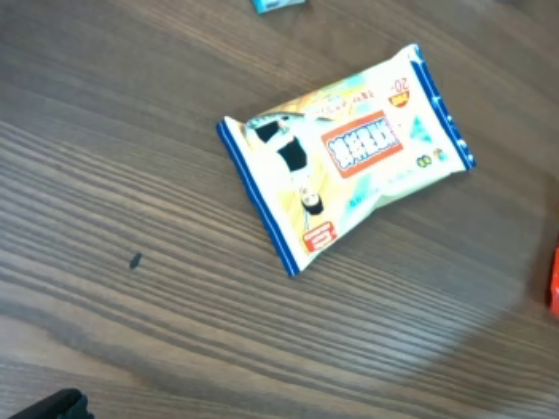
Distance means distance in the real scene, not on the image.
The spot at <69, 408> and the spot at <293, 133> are 35.2 cm apart.
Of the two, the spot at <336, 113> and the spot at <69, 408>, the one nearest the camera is the spot at <69, 408>.
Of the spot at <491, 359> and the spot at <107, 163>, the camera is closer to the spot at <107, 163>.
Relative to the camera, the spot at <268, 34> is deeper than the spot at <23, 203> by 9.2 cm.
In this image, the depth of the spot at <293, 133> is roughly 42.7 cm.
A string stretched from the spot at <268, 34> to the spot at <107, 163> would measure 18.1 cm.
